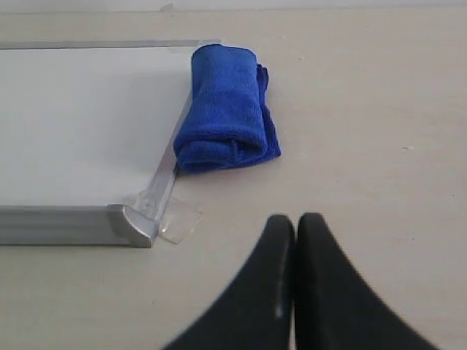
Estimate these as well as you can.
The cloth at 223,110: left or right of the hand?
Left

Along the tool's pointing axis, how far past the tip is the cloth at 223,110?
27.5 centimetres

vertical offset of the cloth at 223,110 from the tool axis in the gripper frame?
Down by 6.3 centimetres

